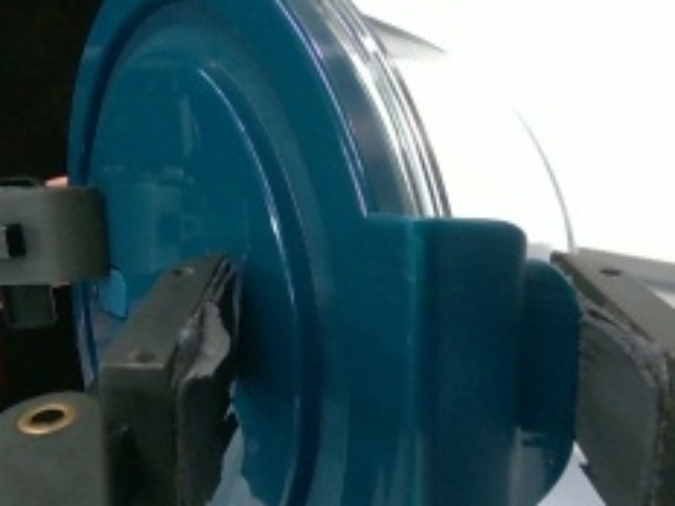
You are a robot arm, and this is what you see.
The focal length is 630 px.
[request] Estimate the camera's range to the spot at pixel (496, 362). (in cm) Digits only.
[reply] 7.4
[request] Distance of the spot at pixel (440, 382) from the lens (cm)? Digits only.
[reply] 7.1
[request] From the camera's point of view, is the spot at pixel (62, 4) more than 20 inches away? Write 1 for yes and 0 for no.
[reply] 1
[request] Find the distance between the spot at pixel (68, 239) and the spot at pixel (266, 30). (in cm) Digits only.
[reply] 9.5
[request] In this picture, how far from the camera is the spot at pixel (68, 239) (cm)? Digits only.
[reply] 15.9
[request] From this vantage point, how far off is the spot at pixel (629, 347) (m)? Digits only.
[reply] 0.074
